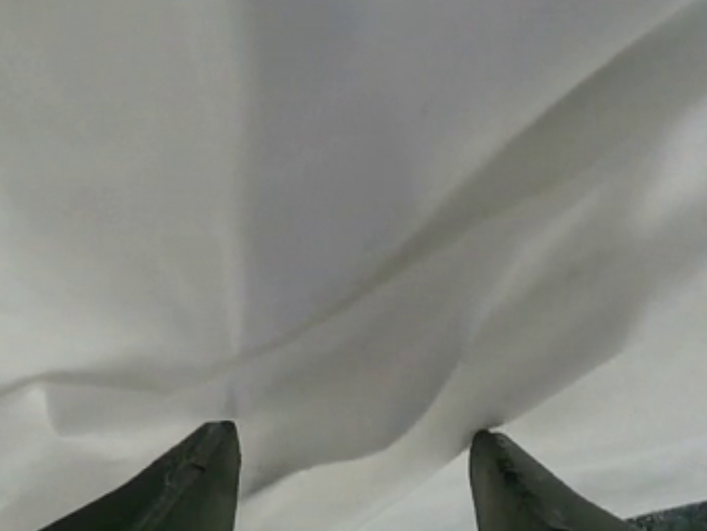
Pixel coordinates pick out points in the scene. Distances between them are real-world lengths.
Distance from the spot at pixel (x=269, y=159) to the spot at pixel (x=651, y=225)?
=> ~6.2 cm
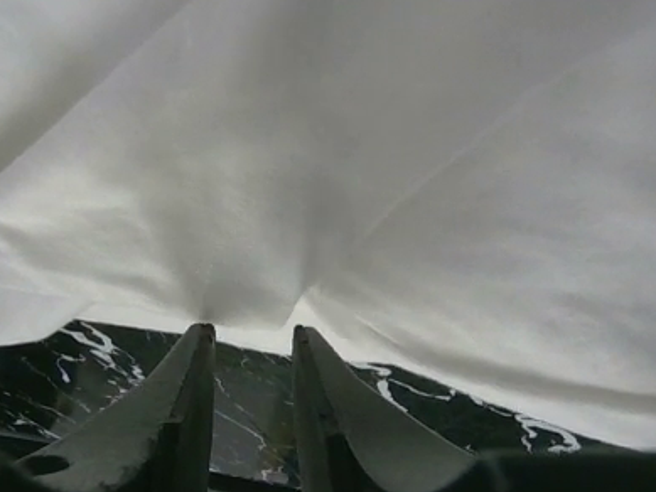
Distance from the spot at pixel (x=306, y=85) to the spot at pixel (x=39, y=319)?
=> ~13.6 cm
